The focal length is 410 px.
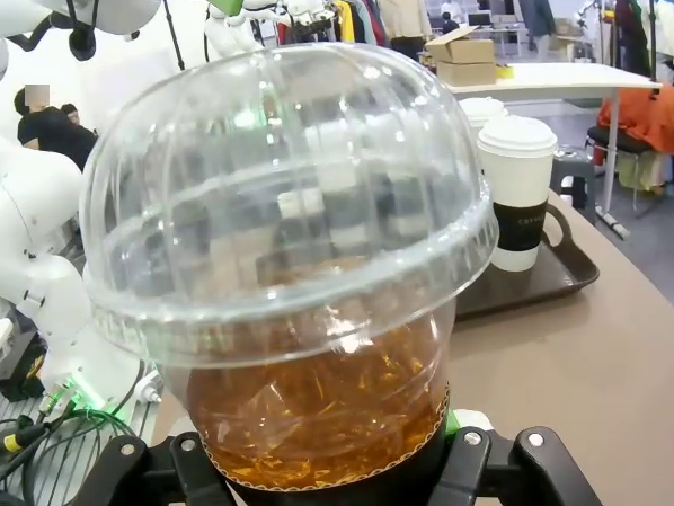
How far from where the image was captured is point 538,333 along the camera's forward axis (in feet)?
1.26

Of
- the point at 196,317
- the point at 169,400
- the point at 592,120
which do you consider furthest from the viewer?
the point at 592,120

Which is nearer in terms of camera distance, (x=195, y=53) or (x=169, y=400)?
(x=169, y=400)

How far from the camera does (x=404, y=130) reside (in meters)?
0.07

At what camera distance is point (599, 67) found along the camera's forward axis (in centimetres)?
177.7

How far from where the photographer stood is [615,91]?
1.58 meters

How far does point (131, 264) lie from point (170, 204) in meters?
0.01

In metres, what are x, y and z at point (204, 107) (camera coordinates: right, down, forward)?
(-0.024, -0.027, 0.068)

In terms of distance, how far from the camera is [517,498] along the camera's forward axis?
0.282 ft

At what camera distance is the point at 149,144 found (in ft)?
0.23

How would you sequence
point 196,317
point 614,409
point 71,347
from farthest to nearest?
1. point 71,347
2. point 614,409
3. point 196,317

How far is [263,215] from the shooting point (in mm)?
67

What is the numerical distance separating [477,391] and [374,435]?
11.90 inches

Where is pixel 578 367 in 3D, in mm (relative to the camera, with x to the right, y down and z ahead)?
(232, 108, 332)

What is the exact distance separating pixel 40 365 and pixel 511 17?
22.897ft

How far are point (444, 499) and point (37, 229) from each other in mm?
586

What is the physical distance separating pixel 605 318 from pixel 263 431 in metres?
0.43

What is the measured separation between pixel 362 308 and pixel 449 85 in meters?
1.64

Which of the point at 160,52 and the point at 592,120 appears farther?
the point at 592,120

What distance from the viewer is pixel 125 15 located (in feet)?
1.17

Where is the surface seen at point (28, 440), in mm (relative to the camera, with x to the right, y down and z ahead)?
(-474, 282, 448)

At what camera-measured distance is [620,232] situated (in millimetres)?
1912

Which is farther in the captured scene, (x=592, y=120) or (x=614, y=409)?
(x=592, y=120)
